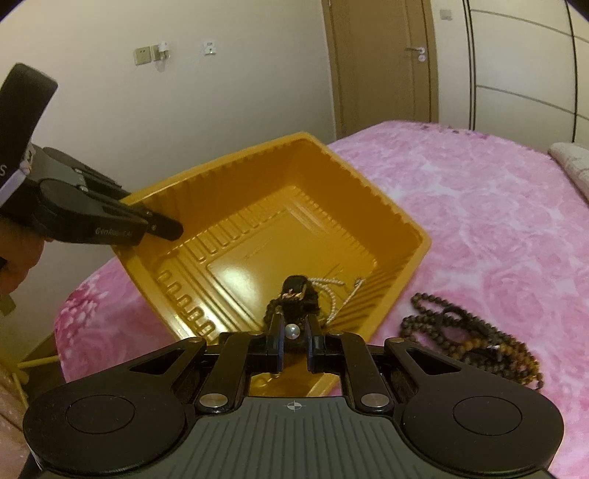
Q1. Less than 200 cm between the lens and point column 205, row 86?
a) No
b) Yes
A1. b)

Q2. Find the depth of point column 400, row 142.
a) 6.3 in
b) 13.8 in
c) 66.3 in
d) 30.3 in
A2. d)

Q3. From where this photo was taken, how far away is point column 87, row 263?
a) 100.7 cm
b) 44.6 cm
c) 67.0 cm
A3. a)

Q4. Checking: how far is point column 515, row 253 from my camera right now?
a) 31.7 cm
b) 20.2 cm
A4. a)

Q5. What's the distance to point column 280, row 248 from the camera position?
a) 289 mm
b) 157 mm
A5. a)

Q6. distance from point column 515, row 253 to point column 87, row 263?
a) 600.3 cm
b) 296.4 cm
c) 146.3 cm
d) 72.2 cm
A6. c)

